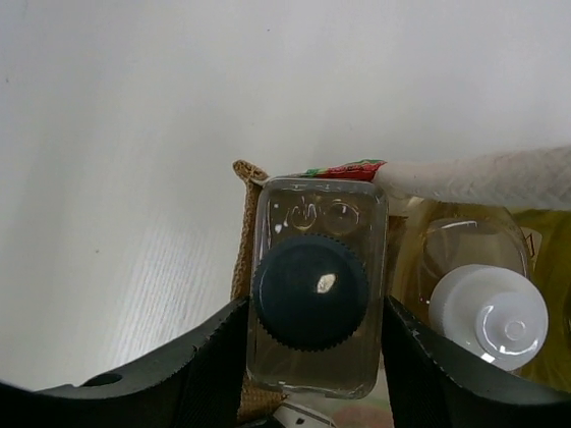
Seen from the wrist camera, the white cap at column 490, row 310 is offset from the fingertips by 4.8 cm right.
